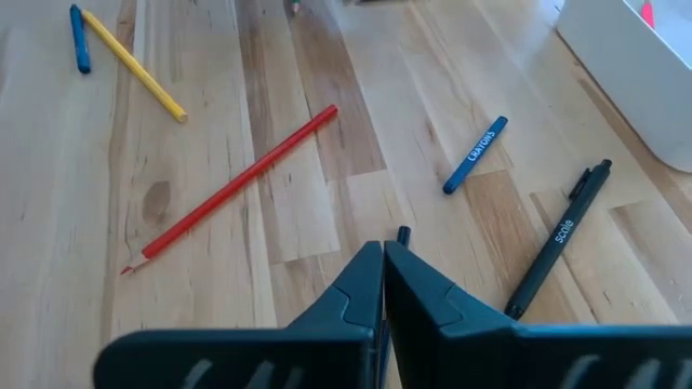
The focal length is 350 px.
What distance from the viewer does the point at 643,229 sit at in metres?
0.224

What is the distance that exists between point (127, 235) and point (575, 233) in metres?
0.280

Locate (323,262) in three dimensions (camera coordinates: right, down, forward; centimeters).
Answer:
(-1.7, 3.9, 20.8)

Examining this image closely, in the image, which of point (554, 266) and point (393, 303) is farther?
point (554, 266)

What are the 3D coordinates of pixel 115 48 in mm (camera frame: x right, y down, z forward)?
(-194, -121, 283)

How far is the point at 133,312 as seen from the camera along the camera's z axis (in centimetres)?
19.1

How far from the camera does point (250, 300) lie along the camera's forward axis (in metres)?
0.196

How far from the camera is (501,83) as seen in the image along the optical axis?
28.3 cm

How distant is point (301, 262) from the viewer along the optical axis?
0.208 metres

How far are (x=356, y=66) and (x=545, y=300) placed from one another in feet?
0.710

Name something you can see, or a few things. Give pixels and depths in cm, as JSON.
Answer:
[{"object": "black pen", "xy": [557, 240], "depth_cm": 21.0}]

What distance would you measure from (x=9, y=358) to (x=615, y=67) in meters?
0.426

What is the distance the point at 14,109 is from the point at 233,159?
17.1 cm

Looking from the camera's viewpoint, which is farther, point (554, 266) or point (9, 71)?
point (9, 71)

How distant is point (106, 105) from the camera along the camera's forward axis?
0.855ft

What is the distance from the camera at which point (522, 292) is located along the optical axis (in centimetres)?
19.7

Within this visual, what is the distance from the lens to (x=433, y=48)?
30.0 cm

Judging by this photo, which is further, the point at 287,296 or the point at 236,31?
the point at 236,31
